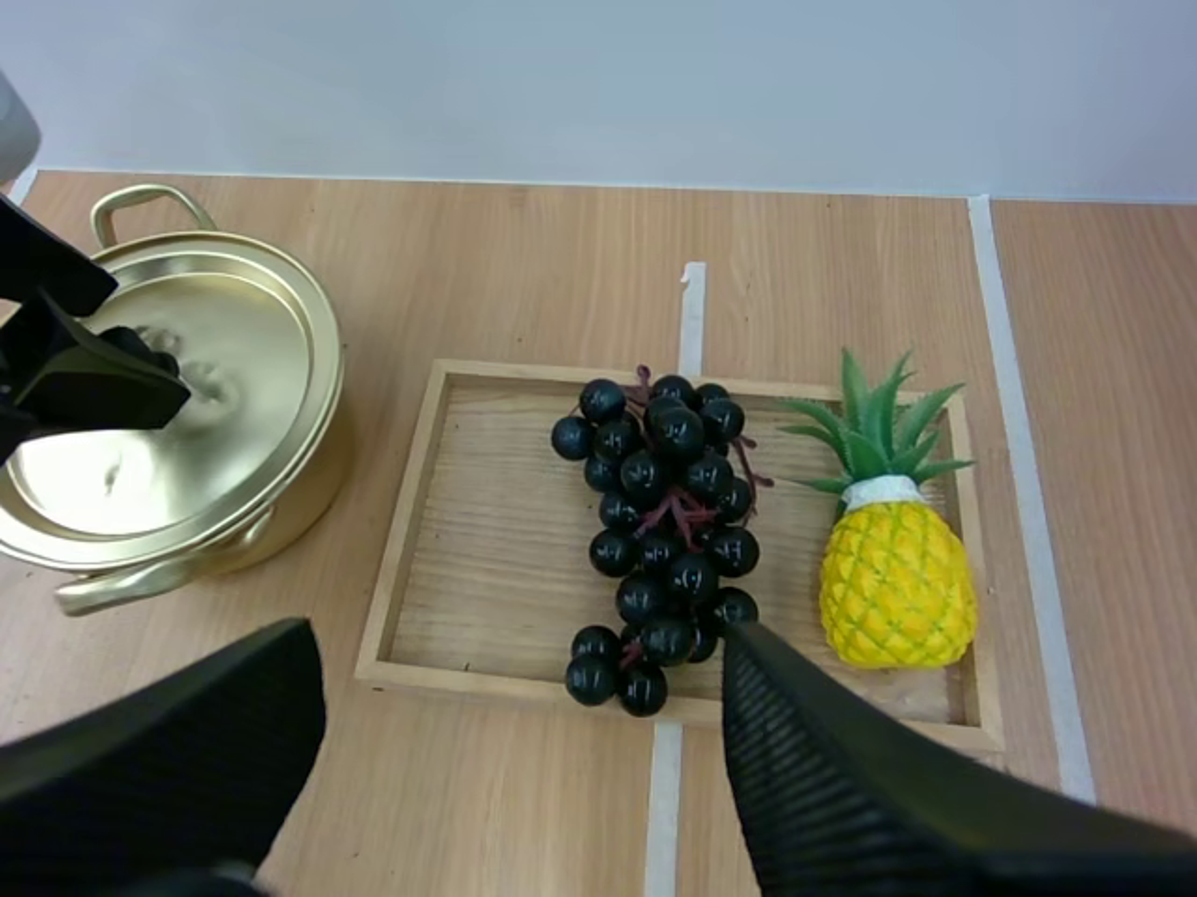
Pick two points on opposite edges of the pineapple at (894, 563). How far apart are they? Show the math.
Actual size ≈ 11.2 cm
Edges: (869, 388), (910, 665)
Size in the image = √((910 − 869)² + (665 − 388)²) = 280 px
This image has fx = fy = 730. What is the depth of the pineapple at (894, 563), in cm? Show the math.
Distance = focal length × actual size / size in the image = 730 × 11.2 / 280 = 29.2 cm
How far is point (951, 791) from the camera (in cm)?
6.4
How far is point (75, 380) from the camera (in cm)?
25.5
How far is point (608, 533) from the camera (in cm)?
31.0
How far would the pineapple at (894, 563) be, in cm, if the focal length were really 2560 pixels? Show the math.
Distance = focal length × actual size / size in the image = 2560 × 11.2 / 280 = 102.4 cm
